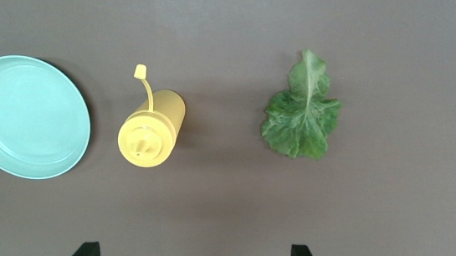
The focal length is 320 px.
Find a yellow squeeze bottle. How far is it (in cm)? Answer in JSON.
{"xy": [148, 133], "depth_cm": 35.3}
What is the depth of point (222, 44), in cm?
48.6
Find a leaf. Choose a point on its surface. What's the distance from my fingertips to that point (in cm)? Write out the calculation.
Where the fingertips would meet: pixel (199, 252), depth ≈ 16.4 cm
Leaf: pixel (299, 124), depth ≈ 50.7 cm
Forward = object depth − fingertip depth = 50.7 − 16.4 = 34.3 cm
Right of the fingertips ≈ 13.4 cm
Down from the fingertips ≈ -7.6 cm
Distance = √(forward² + right² + down²) = √(34.3² + 13.4² + (-7.6)²) = 37.6 cm
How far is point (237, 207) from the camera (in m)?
0.567
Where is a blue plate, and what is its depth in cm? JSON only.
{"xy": [26, 115], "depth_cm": 51.7}
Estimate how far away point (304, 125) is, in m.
0.508
